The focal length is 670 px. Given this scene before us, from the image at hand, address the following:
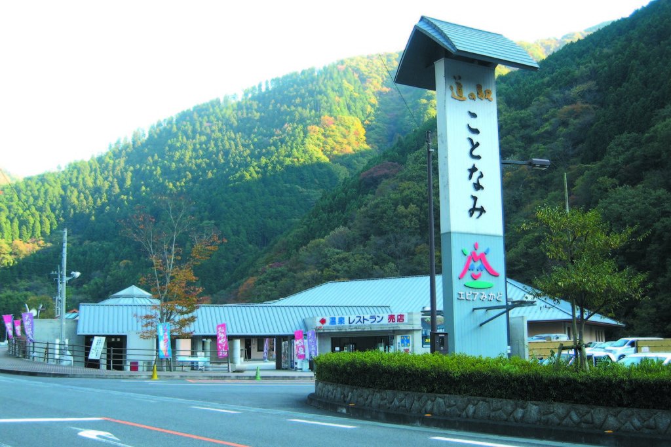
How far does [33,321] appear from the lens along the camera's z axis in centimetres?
3694

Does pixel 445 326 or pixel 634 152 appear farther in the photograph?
pixel 634 152

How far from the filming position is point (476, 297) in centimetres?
1791

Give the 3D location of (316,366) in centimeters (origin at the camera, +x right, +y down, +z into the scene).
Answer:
(-44, 337, 1575)

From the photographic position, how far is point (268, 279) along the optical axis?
71.8 meters

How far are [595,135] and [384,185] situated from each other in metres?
24.9

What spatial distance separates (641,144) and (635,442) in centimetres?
4551

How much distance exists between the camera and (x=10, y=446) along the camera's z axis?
8.55 metres

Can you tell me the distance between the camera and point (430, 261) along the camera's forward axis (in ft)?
57.6

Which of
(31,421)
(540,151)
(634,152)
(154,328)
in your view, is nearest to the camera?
(31,421)

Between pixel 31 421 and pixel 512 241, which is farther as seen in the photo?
pixel 512 241

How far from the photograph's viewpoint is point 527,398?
10227 millimetres

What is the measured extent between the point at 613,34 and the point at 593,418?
75833 millimetres

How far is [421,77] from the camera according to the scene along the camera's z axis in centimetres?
2061

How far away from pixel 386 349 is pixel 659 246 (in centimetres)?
1849

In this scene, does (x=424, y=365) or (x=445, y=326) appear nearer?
(x=424, y=365)

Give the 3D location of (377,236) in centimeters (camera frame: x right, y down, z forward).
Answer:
(433, 131, 6862)

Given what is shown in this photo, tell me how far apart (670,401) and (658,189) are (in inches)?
1477

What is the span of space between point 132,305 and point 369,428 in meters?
32.0

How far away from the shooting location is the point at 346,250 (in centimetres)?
7112

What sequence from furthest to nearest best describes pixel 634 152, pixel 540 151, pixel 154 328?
pixel 540 151 → pixel 634 152 → pixel 154 328

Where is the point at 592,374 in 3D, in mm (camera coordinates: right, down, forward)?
(3691, 2173, 9641)

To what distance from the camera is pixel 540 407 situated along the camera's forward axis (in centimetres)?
1000
